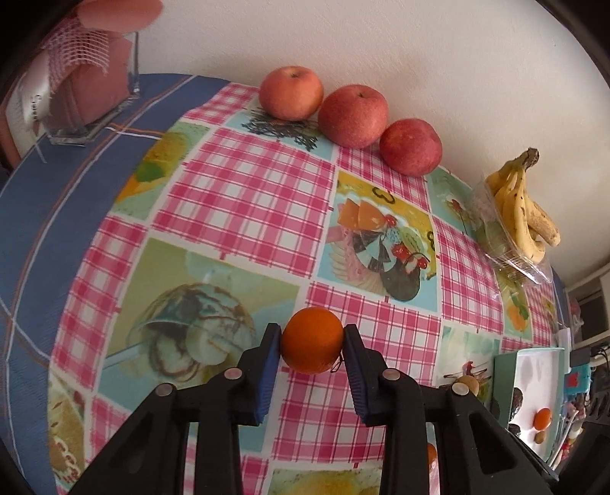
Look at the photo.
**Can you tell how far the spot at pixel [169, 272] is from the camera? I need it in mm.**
About 132 millimetres.

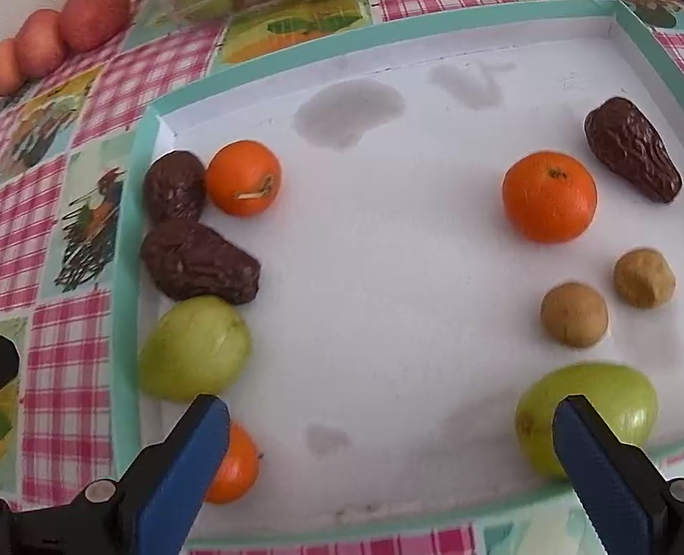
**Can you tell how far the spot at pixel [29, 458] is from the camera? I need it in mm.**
About 194 millimetres.

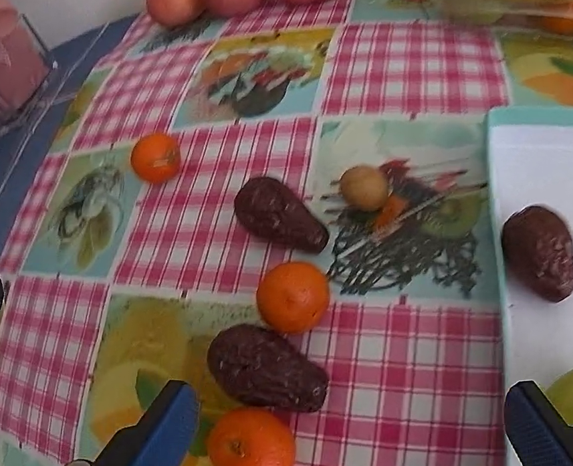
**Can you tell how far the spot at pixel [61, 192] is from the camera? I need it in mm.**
About 326 millimetres.

